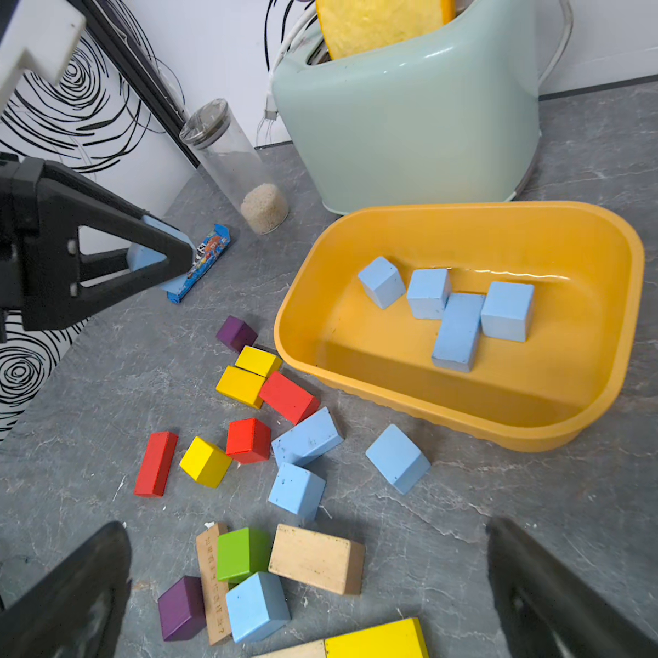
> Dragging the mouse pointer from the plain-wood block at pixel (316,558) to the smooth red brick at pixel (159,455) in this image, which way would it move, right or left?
left
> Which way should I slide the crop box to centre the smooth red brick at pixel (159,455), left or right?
left
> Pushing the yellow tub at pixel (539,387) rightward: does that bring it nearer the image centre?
no
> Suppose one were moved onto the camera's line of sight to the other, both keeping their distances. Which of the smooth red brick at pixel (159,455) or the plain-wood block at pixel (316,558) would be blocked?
the smooth red brick
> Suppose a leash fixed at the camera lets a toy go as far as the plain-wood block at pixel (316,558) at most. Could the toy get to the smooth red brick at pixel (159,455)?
no
